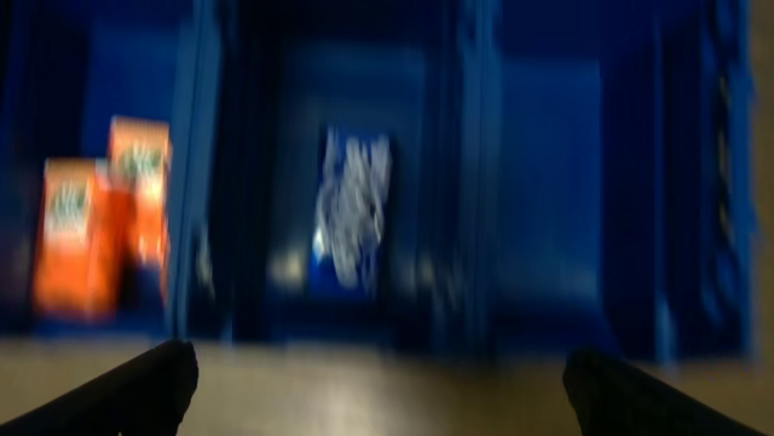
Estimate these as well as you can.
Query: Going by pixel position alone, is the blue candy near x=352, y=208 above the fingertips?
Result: Yes
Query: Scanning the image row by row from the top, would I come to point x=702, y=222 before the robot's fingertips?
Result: Yes
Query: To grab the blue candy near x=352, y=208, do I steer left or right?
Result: Left
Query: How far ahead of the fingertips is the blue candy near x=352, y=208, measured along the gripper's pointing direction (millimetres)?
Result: 95mm
